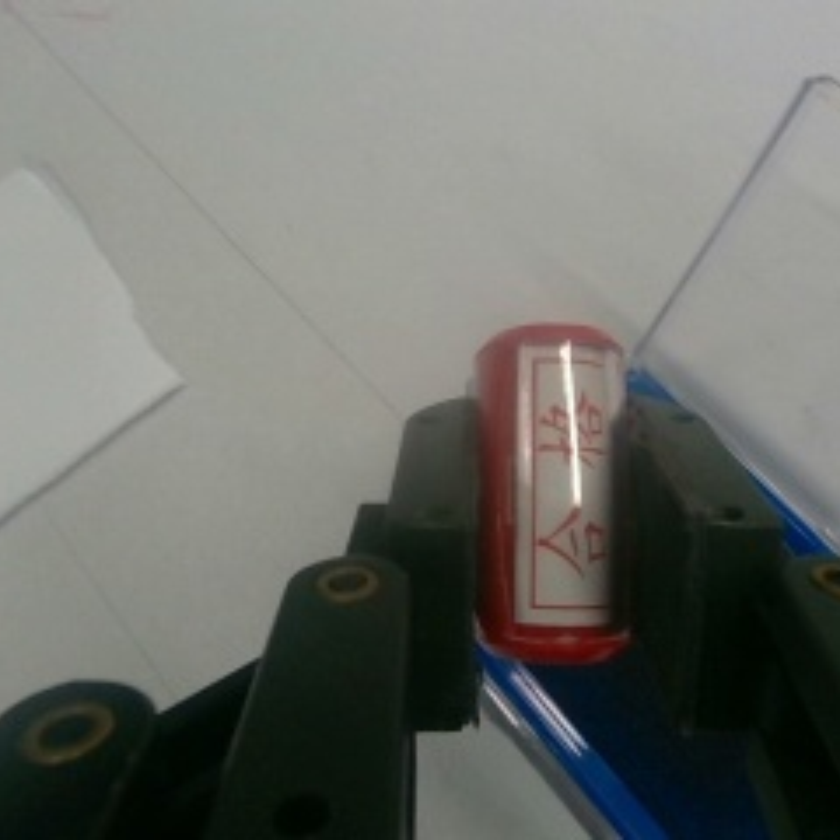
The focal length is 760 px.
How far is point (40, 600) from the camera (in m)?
0.20
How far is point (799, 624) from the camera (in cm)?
6.6
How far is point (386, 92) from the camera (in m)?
0.27
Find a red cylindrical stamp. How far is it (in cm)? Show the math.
Pixel: (551, 383)
Edges: (551, 327), (551, 659)
Size in pixels = 659 - 327 = 332 px
Physical size ≈ 4.3 cm
Distance = focal length * physical size / size in pixels = 760 * 4.3 / 332 = 9.8 cm
